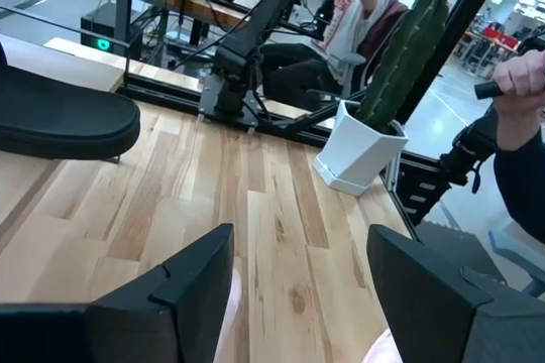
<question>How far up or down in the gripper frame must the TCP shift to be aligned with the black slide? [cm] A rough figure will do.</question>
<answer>Up: 2 cm</answer>
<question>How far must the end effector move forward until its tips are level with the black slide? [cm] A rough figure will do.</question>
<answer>16 cm</answer>
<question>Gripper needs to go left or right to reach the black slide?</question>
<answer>Left</answer>
